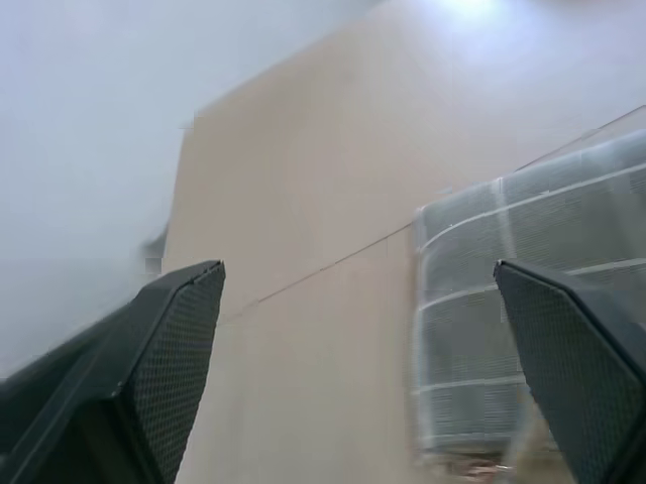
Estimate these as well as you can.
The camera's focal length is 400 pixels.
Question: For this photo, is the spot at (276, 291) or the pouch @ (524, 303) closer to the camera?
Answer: the pouch @ (524, 303)

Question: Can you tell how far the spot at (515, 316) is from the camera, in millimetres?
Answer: approx. 95 mm

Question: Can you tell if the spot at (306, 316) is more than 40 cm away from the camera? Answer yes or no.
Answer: no

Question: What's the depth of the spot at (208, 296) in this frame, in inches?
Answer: approx. 3.5 in

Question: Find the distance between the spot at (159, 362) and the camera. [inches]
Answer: approx. 2.5 in

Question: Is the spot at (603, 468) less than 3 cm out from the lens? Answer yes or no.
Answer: no

